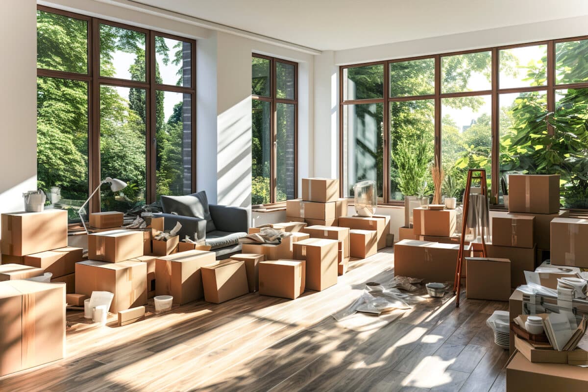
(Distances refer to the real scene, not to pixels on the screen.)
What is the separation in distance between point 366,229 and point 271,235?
6.80 feet

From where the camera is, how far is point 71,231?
16.5 ft

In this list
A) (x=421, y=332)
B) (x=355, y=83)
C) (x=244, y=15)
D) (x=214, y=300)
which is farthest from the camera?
(x=355, y=83)

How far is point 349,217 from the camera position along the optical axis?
23.0 ft

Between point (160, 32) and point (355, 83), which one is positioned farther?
point (355, 83)

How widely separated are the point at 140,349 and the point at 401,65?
595 centimetres

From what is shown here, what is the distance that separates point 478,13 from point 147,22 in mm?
3905

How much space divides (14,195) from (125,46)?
2313 millimetres

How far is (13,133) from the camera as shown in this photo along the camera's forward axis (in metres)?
4.23

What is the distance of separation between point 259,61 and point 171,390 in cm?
558

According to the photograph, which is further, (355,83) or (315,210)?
(355,83)

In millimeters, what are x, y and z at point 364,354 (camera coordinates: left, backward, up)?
(-475, -3365, -1067)

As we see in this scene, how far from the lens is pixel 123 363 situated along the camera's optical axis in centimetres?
319

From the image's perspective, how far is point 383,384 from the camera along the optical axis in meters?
2.90

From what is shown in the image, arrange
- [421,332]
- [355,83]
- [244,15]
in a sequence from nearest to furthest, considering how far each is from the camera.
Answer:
[421,332], [244,15], [355,83]

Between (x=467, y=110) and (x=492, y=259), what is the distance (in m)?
3.17

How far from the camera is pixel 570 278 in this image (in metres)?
3.14

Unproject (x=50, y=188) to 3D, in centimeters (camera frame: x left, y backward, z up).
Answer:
(247, -505, 8)

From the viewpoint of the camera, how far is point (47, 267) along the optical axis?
414 centimetres

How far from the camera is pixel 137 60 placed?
19.3ft

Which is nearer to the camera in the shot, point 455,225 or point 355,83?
point 455,225

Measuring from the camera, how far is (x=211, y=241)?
17.7 ft

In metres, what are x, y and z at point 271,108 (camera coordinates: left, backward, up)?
(0.35, -7.71, 1.35)
